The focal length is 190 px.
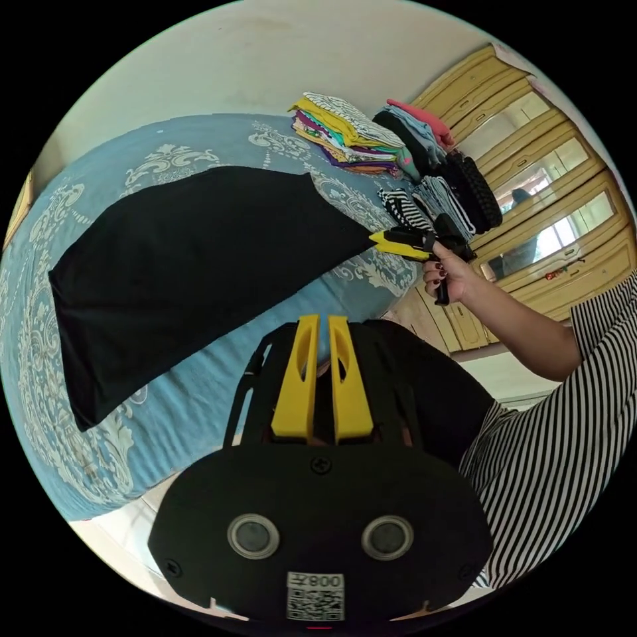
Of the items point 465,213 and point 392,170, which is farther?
point 392,170

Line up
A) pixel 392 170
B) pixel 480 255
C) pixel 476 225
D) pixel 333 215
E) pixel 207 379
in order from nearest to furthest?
pixel 207 379
pixel 333 215
pixel 476 225
pixel 392 170
pixel 480 255

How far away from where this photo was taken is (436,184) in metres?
0.92

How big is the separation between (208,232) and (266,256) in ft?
0.55

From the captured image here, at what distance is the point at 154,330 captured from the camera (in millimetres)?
271

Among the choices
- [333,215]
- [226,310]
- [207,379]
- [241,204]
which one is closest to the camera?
[207,379]

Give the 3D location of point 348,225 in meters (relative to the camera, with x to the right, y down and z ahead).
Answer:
(0.098, -0.341, 0.592)

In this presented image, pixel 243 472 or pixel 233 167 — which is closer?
pixel 243 472

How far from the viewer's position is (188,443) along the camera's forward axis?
251mm

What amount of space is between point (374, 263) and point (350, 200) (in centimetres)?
33.6

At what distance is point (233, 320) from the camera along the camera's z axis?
1.162ft

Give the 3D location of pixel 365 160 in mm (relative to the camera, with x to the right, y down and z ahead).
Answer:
(245, -879, 758)

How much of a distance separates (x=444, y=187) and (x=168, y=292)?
1557 millimetres

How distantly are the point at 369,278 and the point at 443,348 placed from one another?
2077 millimetres

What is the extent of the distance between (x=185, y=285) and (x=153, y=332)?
0.12m

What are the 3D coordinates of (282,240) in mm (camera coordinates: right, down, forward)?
(-103, -225, 470)

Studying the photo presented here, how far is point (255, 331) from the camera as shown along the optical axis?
1.215ft

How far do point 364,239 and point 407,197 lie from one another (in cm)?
70.1

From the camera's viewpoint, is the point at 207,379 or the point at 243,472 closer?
the point at 243,472

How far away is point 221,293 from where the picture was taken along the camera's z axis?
0.36m

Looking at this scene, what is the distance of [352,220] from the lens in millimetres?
609

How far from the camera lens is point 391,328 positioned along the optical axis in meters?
0.47

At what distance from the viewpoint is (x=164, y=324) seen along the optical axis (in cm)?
28.6
